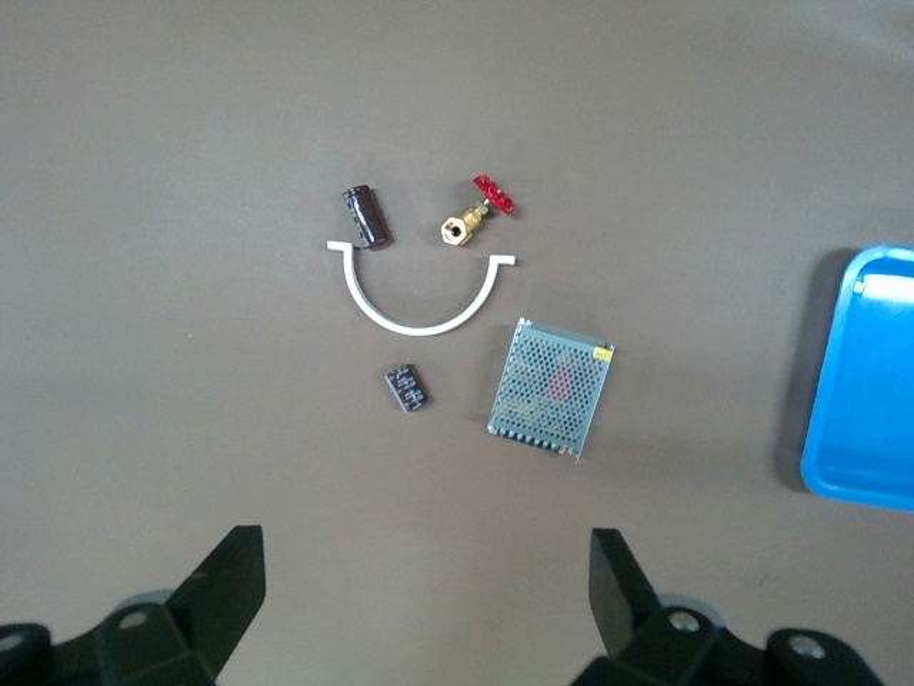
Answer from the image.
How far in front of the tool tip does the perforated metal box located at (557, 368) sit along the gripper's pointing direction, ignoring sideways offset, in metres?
about 0.410 metres

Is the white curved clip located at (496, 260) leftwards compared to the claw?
no

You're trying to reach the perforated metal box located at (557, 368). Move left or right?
right

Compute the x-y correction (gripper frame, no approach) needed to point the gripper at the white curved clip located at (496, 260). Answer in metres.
0.046 metres right, then 0.117 metres up

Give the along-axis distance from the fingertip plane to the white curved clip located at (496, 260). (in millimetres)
about 425 millimetres

